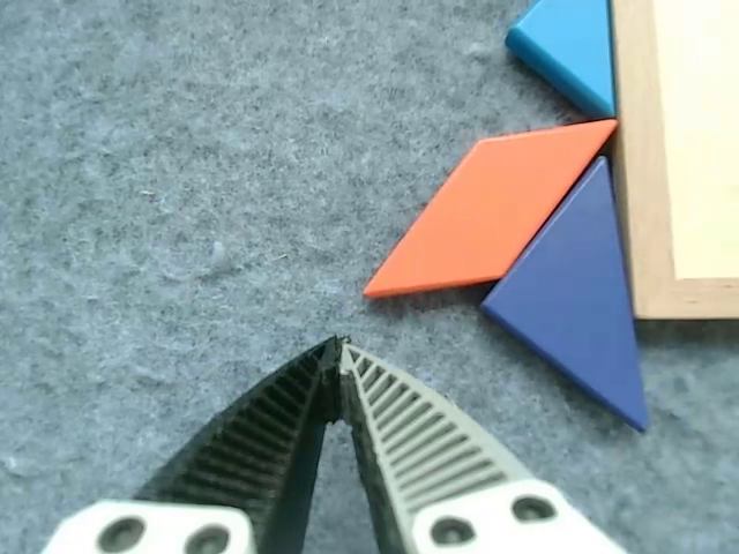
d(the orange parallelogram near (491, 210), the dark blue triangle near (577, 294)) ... 1 inch
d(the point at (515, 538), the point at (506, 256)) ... 3 inches
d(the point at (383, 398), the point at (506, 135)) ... 3 inches
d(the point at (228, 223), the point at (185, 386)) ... 2 inches
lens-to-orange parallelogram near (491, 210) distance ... 5 inches
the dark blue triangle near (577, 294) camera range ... 5 inches
